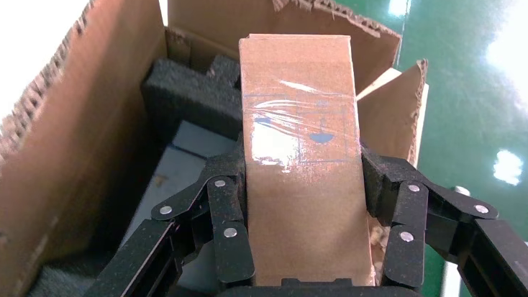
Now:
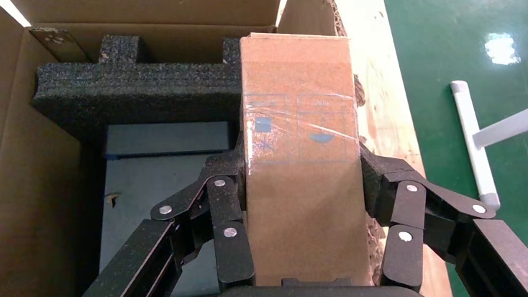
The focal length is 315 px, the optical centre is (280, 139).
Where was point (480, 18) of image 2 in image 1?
[503, 141]
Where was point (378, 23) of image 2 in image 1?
hidden
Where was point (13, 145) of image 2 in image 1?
[118, 114]
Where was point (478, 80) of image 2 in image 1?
[480, 193]
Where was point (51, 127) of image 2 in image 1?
[141, 105]
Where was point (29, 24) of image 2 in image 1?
[167, 25]
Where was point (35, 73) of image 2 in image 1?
[152, 63]
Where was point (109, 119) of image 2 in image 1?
[188, 117]
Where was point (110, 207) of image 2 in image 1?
[154, 186]
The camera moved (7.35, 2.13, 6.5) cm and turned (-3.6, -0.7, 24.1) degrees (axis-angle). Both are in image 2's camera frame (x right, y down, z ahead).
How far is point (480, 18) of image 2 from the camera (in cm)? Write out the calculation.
Match in image 1: (503, 141)
Lens distortion: small
Without the rotation = (503, 141) rotated by (3.6, 0.7, -24.1) degrees = (488, 28)
Disparity in y = 28 − 18 = 10 px
Pixels from centre = 28 − 139 = -111 px
Depth = (focal length × move down − pixels from centre × move ahead) ÷ disparity = (315 × 2.13 − (-111) × 6.5) ÷ 10 = (670.95 − (-721.5)) ÷ 10 = 1392.45 ÷ 10 = 139.2 cm
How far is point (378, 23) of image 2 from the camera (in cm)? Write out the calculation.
Match in image 1: hidden, so can't triangulate
Estimated depth ≈ 112.1 cm
